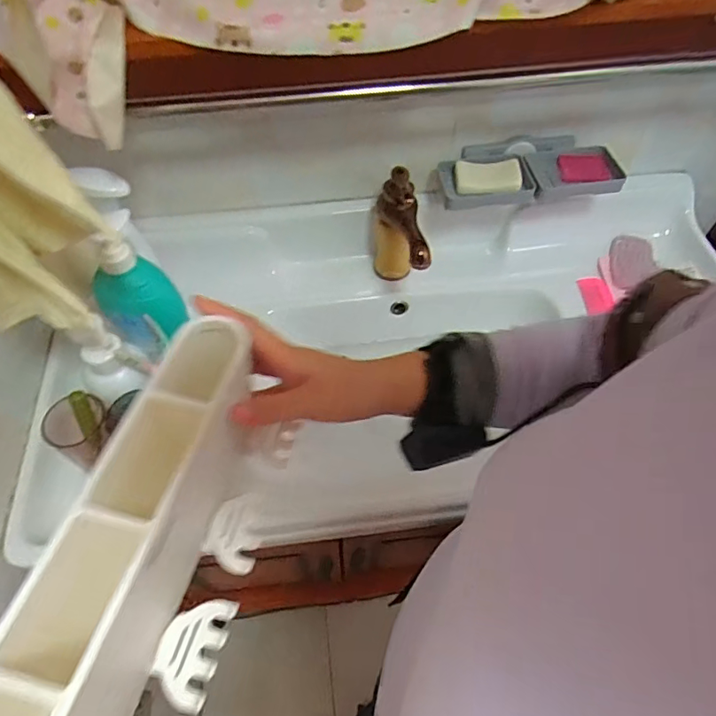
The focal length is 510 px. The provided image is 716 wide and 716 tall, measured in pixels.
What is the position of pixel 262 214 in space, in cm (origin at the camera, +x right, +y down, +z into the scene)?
(-15.1, -22.8, 80.7)

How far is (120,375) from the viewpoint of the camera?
1.990ft

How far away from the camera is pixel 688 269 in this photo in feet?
2.688

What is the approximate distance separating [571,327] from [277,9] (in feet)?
1.399

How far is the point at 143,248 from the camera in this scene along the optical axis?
0.675 m

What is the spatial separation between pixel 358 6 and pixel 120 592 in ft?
1.802

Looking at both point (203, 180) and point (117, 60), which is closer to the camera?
point (117, 60)

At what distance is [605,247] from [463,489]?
512mm

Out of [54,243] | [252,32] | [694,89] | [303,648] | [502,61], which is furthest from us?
[303,648]

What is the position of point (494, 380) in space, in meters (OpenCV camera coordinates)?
(0.112, 0.018, 0.417)

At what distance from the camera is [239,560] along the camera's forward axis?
358 mm

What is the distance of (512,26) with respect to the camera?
1.630ft

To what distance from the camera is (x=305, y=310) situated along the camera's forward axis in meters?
0.845

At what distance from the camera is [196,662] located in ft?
1.048

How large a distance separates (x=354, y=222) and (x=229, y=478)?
52.1cm

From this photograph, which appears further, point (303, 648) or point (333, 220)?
point (303, 648)

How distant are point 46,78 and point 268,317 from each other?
17.00 inches

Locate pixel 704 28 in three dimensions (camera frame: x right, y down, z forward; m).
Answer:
(0.378, -0.359, 0.557)

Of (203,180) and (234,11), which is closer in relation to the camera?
(234,11)

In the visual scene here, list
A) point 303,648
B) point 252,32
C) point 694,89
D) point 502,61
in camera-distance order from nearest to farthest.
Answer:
point 252,32, point 502,61, point 694,89, point 303,648

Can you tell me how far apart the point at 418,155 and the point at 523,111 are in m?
0.153

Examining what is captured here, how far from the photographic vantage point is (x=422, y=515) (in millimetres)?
606

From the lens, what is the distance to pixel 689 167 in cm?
79.9
